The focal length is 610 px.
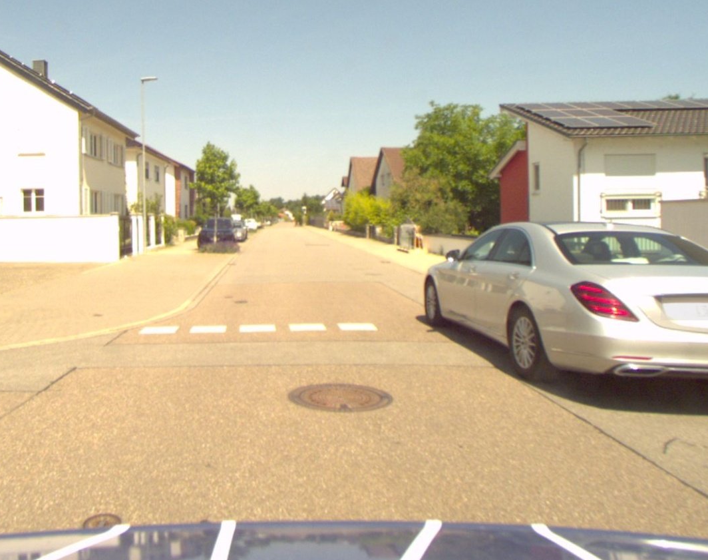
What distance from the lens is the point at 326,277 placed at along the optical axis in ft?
60.0

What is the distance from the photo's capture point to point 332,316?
11.0 m

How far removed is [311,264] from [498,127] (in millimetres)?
28028

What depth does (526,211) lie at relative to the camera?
2869 cm

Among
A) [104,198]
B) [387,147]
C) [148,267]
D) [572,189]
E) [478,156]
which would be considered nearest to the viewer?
[148,267]

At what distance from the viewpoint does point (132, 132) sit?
3220 centimetres

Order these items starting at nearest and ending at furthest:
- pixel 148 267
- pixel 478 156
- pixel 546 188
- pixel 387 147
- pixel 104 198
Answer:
pixel 148 267 → pixel 546 188 → pixel 104 198 → pixel 478 156 → pixel 387 147

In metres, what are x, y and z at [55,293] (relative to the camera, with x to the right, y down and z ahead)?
(-6.90, 0.38, 12.99)

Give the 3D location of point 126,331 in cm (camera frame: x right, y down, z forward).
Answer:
(-356, 82, 901)

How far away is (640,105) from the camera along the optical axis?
92.2 ft

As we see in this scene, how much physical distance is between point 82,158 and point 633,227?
877 inches

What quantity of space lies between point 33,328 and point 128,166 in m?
31.9

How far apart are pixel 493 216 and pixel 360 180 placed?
3198 cm

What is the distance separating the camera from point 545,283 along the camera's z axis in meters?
6.54

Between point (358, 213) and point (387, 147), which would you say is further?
point (387, 147)

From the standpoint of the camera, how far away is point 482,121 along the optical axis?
48.2 metres

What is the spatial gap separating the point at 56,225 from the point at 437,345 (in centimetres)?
1788

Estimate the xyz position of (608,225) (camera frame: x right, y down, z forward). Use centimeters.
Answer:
(862, -205, 2364)

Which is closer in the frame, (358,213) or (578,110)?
(578,110)

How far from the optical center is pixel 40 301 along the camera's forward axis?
11858mm

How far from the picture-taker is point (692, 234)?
1149 centimetres

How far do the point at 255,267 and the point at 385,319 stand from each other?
12.0m

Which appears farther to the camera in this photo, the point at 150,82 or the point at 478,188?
the point at 478,188
